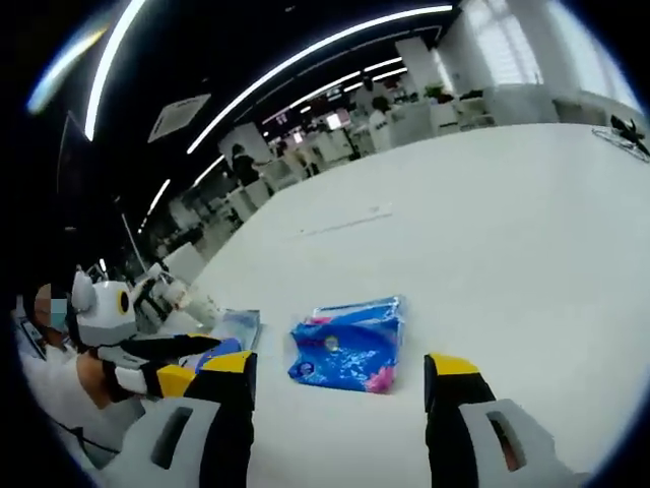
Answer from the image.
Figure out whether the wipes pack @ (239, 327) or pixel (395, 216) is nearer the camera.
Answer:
The wipes pack @ (239, 327).
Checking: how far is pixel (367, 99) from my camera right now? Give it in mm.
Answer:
2220mm.
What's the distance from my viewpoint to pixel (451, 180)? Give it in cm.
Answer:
41.9cm.
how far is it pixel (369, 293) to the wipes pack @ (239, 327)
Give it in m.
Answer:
0.223m.
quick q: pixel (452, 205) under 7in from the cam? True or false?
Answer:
False.
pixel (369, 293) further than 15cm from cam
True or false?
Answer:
True.
